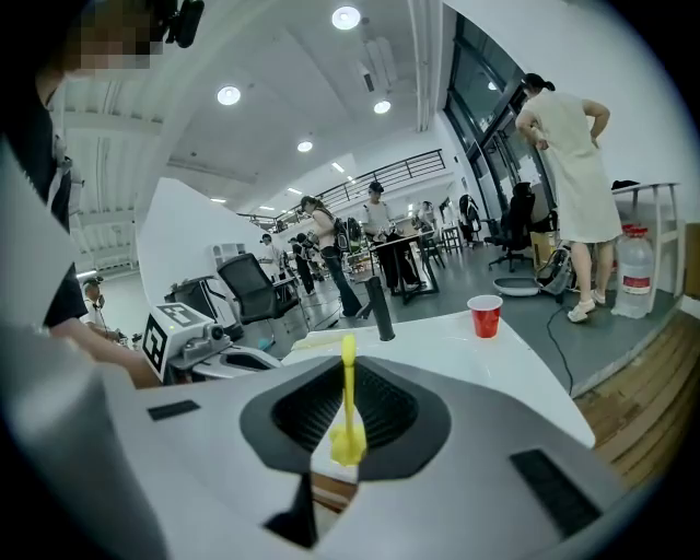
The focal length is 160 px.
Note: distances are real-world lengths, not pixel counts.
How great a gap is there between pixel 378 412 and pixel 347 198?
6803 mm

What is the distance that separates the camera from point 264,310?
135.5 centimetres

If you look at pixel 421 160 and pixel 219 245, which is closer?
pixel 219 245

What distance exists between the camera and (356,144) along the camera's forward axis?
5315 mm

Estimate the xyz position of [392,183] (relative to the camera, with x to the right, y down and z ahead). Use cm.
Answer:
(153.1, -337.5, 548.6)

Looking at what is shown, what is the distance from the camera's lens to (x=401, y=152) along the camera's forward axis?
5.208m

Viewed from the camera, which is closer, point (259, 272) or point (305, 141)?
point (259, 272)

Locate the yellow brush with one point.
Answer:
[347, 431]

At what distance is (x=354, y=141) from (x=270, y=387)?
23.914ft

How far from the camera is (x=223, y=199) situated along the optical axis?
18.174 ft

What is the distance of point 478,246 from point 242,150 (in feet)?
27.411

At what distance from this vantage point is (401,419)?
0.063 metres

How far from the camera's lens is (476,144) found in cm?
292.1

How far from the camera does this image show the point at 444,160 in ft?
15.554

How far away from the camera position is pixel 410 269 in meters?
2.354

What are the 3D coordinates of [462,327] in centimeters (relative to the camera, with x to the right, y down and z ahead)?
(28.2, 13.1, 36.1)

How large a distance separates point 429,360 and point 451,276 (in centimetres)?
256.6

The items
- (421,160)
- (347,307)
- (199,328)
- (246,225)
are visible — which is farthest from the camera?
(421,160)
